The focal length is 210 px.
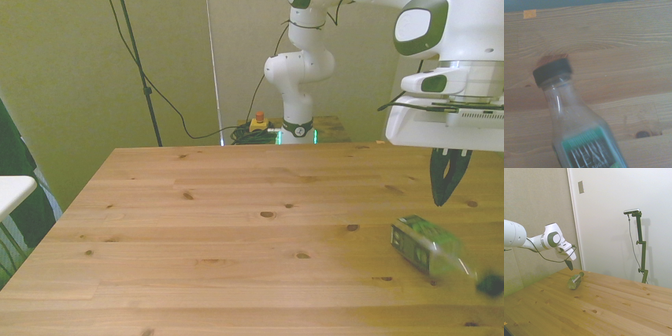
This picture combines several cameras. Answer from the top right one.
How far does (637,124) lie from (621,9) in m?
0.195

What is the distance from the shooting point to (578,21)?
352mm

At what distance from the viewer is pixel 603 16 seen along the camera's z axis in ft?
1.176

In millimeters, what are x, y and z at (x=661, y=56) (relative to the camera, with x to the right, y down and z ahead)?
(115, -43, 341)

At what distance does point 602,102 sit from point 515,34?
174 mm

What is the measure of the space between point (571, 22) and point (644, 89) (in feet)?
0.523

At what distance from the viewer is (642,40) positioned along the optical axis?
0.348 metres

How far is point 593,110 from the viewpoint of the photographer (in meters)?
0.303

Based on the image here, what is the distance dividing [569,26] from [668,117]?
0.207 m

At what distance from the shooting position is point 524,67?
31.8cm

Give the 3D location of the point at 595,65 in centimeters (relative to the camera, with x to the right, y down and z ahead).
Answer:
(1.1, -2.9, 32.7)

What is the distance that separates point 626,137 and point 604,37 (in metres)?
0.160

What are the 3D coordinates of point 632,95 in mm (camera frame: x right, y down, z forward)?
(65, 16, 316)

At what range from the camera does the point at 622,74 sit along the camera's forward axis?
0.325 m

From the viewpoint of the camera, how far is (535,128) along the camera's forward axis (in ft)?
0.947

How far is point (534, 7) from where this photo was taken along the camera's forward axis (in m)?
0.358

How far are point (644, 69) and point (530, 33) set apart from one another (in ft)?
0.617

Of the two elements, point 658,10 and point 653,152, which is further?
point 658,10

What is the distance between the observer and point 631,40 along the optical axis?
0.347 meters
